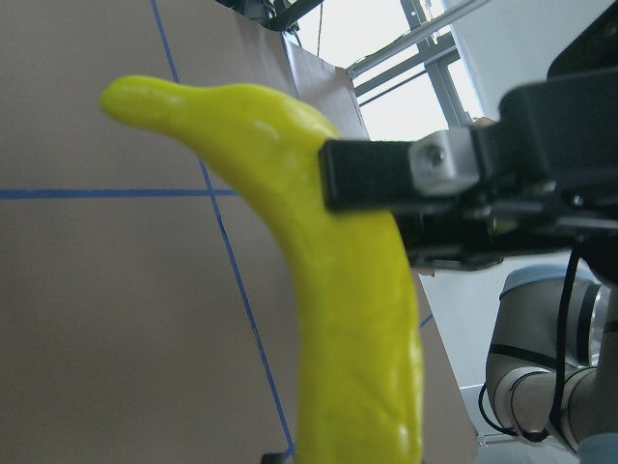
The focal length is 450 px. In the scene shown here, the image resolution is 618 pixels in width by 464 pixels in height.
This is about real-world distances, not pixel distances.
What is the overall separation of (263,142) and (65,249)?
1.280 ft

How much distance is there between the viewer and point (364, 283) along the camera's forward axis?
155 millimetres

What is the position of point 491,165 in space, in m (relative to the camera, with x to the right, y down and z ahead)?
(0.063, -0.023, 0.154)

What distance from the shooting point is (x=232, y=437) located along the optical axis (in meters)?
0.57

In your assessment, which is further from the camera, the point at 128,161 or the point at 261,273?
the point at 261,273

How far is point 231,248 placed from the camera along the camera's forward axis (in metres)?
0.68

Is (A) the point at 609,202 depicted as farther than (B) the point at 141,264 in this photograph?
No

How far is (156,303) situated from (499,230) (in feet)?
1.46

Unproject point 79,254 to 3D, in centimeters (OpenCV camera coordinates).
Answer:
(-24.4, 2.2, 47.6)

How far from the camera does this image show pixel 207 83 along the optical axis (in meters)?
0.77

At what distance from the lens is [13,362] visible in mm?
392

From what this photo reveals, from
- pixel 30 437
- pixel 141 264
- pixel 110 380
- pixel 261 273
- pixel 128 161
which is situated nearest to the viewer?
pixel 30 437

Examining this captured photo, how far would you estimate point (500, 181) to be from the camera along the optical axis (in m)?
0.15

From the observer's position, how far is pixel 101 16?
2.013 ft

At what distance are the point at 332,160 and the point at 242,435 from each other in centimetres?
52.8

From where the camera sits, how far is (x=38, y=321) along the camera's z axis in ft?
1.38

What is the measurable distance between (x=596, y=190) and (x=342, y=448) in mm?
124

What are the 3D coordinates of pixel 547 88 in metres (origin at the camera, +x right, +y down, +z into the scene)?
(0.079, -0.048, 0.149)

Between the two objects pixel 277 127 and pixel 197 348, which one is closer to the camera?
pixel 277 127

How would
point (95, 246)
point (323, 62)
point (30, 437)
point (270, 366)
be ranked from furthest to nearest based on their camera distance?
point (323, 62), point (270, 366), point (95, 246), point (30, 437)

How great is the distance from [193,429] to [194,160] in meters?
0.38

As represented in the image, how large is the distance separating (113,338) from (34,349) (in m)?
0.08

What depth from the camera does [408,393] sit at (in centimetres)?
15.4
